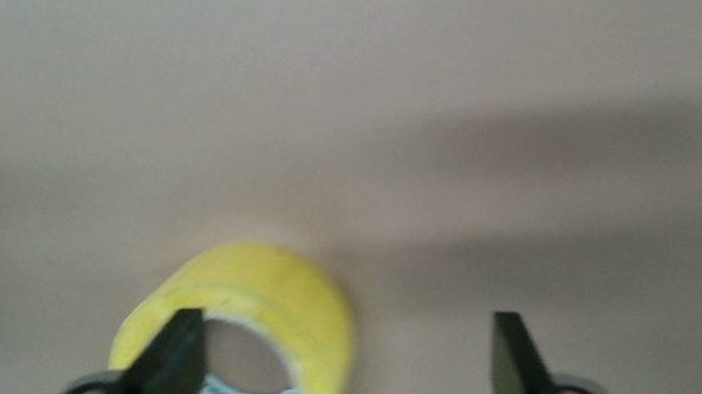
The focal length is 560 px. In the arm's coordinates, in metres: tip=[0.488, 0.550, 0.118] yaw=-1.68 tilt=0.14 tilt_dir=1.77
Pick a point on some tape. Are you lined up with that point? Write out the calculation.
Tape: at (260, 287)
Going straight down, the gripper lands at: (400, 205)
Error right in the image ≈ -0.055 m
Error up in the image ≈ -0.022 m
Image right, in the arm's axes = (cos(yaw), sin(yaw)) = (cos(-1.68), sin(-1.68)) = (-0.109, -0.994)
Image up, in the arm's axes = (-sin(yaw), cos(yaw)) = (0.994, -0.109)
Move = error right × image right + error up × image up = -0.055 × (-0.109, -0.994) + (-0.022) × (0.994, -0.109) = (-0.016, 0.057) m
New position = tip + move = (0.488, 0.550) + (-0.016, 0.057) = (0.472, 0.607) m
Distance to move = √((-0.016)² + 0.057²) = 0.059 m
Lined up (within 0.02 m)? 0.059 ≥ 0.02, so no
